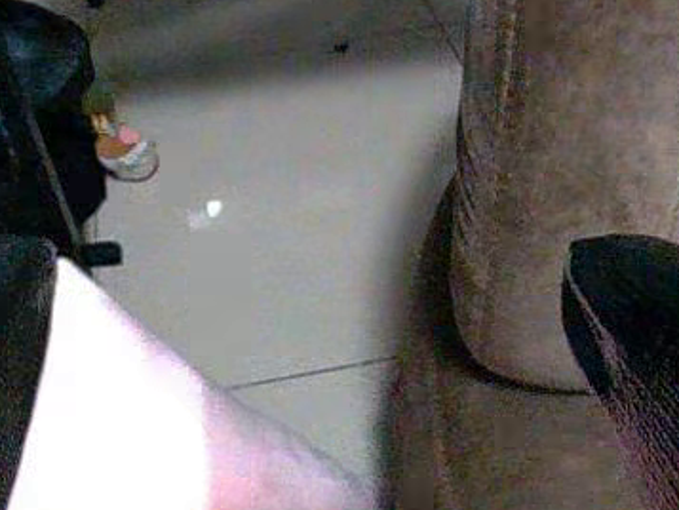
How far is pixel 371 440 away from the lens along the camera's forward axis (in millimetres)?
819

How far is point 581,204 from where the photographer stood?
1.052 feet

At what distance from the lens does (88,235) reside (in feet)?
3.132

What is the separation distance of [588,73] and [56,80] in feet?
2.376

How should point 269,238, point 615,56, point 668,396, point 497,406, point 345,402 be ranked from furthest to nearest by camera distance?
point 269,238 → point 345,402 → point 497,406 → point 615,56 → point 668,396

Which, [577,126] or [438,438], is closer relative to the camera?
[577,126]

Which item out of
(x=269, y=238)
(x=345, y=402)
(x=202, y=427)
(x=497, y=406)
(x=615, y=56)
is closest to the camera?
(x=615, y=56)

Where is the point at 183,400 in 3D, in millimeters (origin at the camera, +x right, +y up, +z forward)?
(-130, -120, 640)

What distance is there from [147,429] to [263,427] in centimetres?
12.1

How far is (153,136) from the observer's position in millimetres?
1062

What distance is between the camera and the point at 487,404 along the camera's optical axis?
0.445m

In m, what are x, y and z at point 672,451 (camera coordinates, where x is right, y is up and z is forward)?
(0.034, -0.020, 0.086)

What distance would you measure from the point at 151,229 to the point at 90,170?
0.107 m

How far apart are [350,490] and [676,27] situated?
52.0 centimetres

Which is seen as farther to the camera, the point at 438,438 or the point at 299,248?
the point at 299,248

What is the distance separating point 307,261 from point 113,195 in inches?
10.94

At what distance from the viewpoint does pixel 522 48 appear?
1.016 ft

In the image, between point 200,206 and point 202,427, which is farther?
point 200,206

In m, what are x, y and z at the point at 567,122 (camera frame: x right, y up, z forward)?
(0.087, 0.051, 0.308)

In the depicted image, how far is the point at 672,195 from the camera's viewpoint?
31.8 centimetres

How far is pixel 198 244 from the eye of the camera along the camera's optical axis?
95.3 centimetres

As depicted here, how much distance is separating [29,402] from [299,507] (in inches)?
23.42

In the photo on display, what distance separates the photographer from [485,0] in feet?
1.049
